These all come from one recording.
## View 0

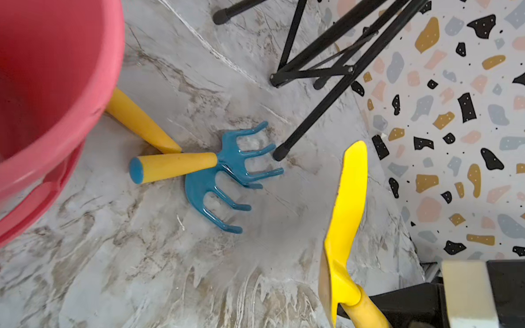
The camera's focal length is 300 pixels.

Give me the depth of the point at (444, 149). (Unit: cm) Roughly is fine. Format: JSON {"answer_cm": 64}
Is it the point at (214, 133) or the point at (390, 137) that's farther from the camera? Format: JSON {"answer": "point at (390, 137)"}
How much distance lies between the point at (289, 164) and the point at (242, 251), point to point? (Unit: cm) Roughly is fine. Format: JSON {"answer_cm": 16}
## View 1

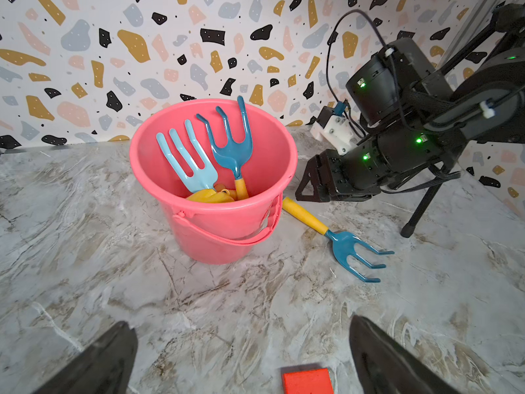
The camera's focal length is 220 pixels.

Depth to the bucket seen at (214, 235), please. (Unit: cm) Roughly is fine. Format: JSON {"answer_cm": 24}
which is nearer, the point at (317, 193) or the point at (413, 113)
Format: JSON {"answer": "point at (413, 113)"}
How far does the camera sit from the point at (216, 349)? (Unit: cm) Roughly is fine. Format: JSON {"answer_cm": 29}
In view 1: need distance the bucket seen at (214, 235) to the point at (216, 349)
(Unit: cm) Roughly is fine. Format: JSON {"answer_cm": 16}
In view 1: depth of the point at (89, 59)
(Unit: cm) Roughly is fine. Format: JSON {"answer_cm": 41}
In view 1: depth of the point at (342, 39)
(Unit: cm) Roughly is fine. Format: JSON {"answer_cm": 56}
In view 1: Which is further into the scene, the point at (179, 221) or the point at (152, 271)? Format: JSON {"answer": "point at (152, 271)"}
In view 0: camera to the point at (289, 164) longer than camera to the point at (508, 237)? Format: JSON {"answer": false}
